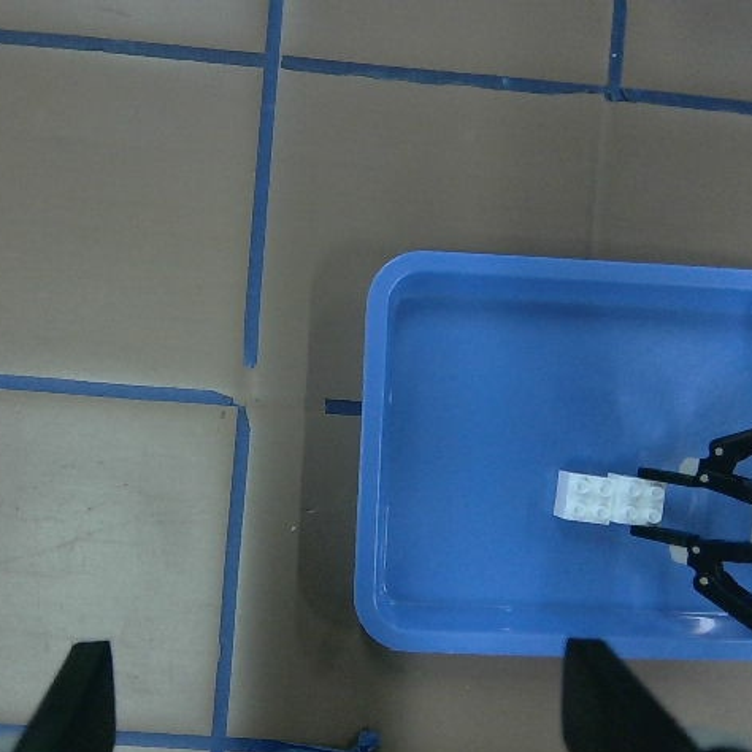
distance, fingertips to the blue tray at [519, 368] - 40.4cm
